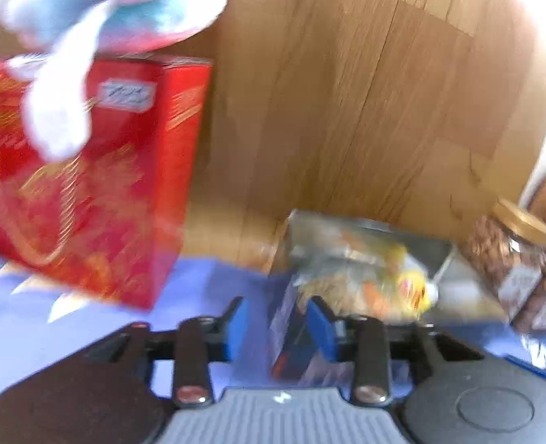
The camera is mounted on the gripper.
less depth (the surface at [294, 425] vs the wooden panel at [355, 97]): The surface at [294, 425].
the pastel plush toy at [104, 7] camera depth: 11 centimeters.
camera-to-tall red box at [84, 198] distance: 18 centimeters.
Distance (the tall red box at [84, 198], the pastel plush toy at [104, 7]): 13 centimeters.
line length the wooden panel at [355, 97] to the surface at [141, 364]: 28 centimeters.
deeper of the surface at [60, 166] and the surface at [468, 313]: The surface at [468, 313].
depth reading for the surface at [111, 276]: 22 centimeters.
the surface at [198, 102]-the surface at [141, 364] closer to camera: The surface at [141, 364].
